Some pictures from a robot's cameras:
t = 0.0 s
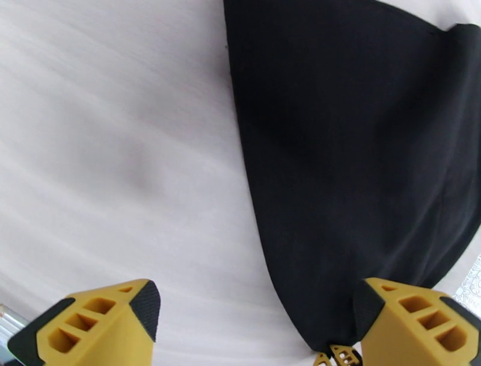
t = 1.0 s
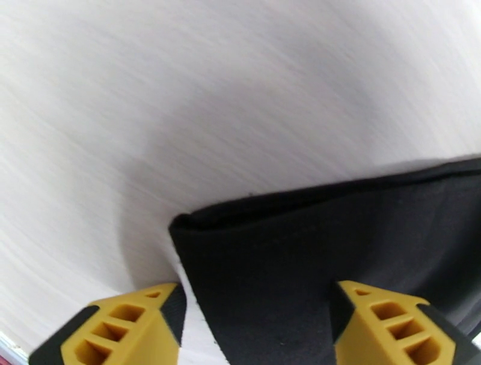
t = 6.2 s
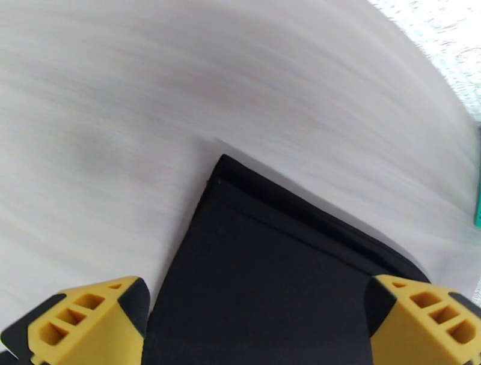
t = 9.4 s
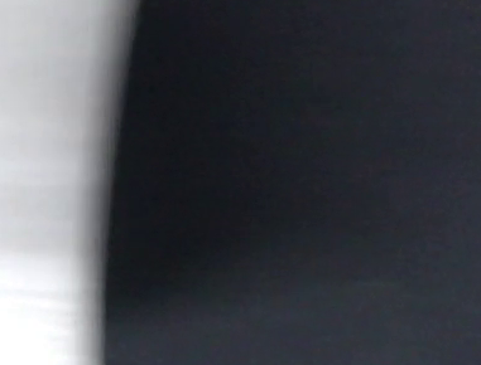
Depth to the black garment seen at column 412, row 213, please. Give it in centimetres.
Approximately 14.0 cm.
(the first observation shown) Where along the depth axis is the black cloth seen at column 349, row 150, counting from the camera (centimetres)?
It's roughly 15.7 cm from the lens.
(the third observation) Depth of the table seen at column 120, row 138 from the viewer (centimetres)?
13.9 cm from the camera.
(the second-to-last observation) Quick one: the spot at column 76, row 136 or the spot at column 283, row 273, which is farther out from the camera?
The spot at column 283, row 273, I'd say.
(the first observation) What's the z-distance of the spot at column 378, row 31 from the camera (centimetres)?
The camera is 13.4 cm from the spot at column 378, row 31.
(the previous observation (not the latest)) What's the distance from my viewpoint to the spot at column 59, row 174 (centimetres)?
Its depth is about 12.4 cm.
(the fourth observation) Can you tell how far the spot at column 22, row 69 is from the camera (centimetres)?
Somewhere near 12.3 cm.
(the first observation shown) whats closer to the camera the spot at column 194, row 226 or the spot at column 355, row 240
The spot at column 194, row 226, I think.
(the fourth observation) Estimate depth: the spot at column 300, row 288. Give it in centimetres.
I'd estimate 13.9 cm.
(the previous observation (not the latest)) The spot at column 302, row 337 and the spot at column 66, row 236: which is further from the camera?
That would be the spot at column 302, row 337.
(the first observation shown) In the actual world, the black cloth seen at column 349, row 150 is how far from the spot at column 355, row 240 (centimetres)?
About 7.9 cm.
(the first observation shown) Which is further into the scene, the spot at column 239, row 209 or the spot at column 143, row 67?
The spot at column 239, row 209 lies farther out.
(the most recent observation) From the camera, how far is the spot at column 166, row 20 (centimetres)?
12.4 cm from the camera.
